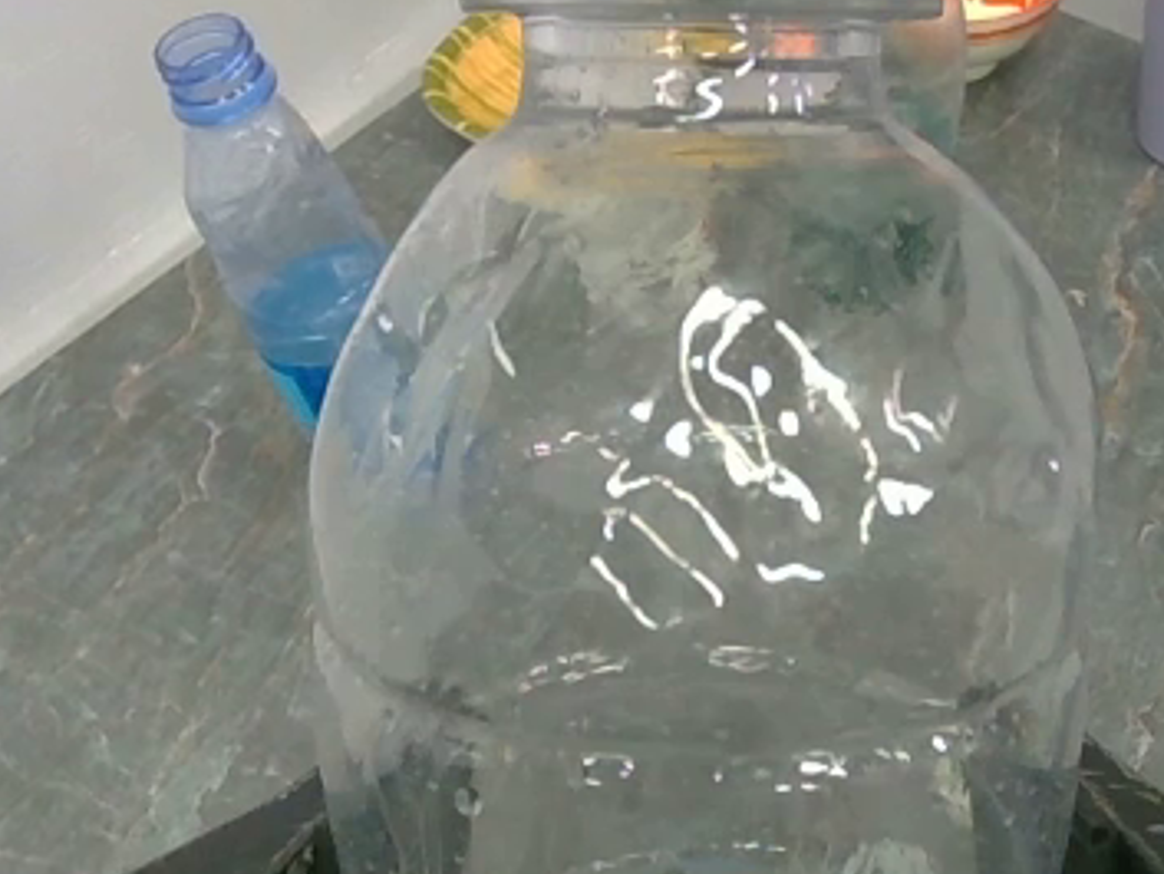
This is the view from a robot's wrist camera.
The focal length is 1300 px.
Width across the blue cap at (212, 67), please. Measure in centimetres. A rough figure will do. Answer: Close to 3 centimetres.
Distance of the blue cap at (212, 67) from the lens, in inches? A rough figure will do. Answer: 15 inches or so.
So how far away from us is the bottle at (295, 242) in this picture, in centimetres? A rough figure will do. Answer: Roughly 43 centimetres.
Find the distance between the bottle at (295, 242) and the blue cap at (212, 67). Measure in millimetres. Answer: Around 63 millimetres.
